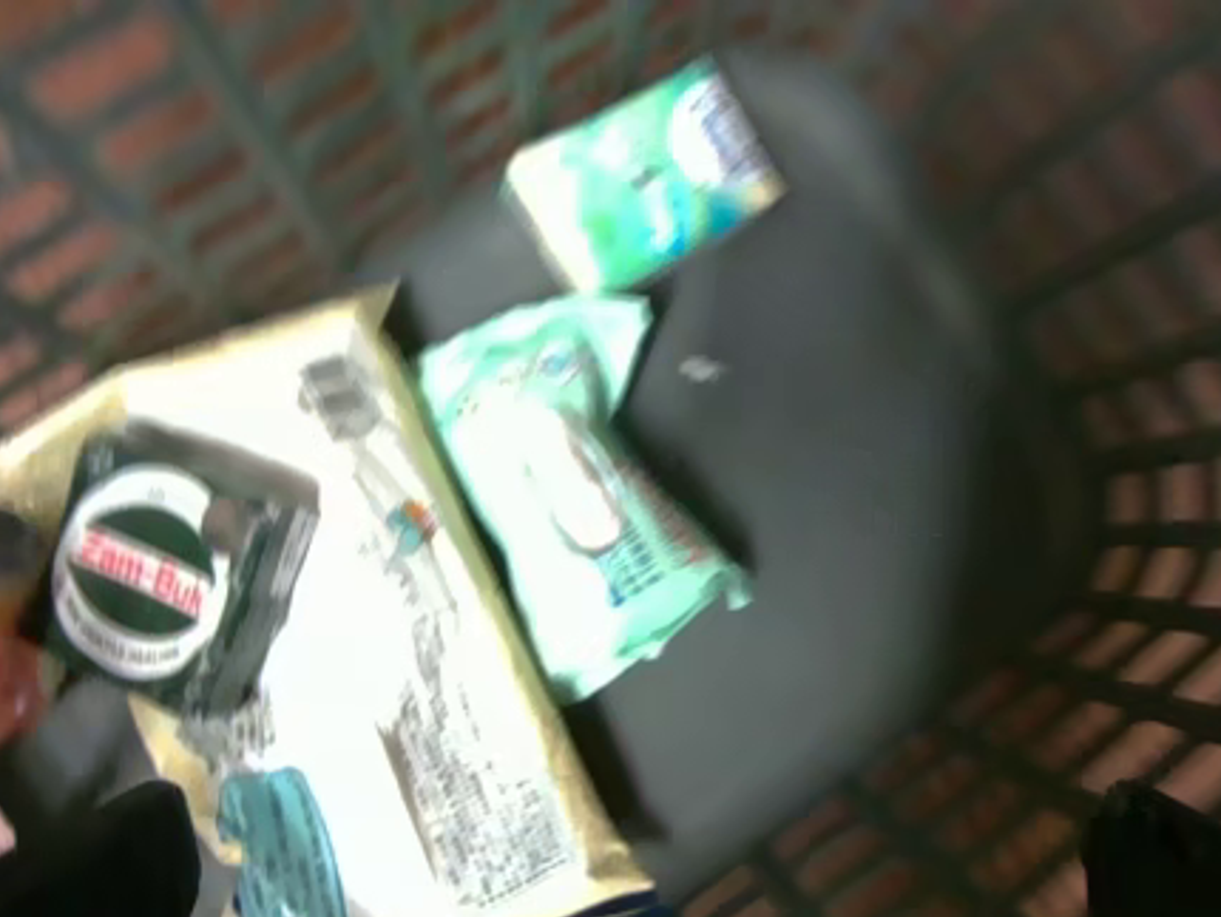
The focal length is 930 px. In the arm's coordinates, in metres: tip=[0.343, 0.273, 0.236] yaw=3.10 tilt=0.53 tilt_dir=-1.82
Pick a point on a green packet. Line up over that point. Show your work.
Green packet: at (617, 569)
Going straight down, the gripper lands at: (552, 661)
Offset right in the image: about 0.018 m
Offset up in the image: about 0.029 m
Image right, in the arm's axes = (cos(yaw), sin(yaw)) = (cos(3.10), sin(3.10)) = (-0.999, 0.042)
Image up, in the arm's axes = (-sin(yaw), cos(yaw)) = (-0.042, -0.999)
Move = offset right * image right + offset up * image up = 0.018 * (-0.999, 0.042) + 0.029 * (-0.042, -0.999) = (-0.019, -0.028) m
Goal = tip + move = (0.343, 0.273) + (-0.019, -0.028) = (0.324, 0.245) m
Distance to move = sqrt((-0.019)^2 + (-0.028)^2) = 0.034 m
Already lined up (within 0.02 m)? 0.034 >= 0.02, so no
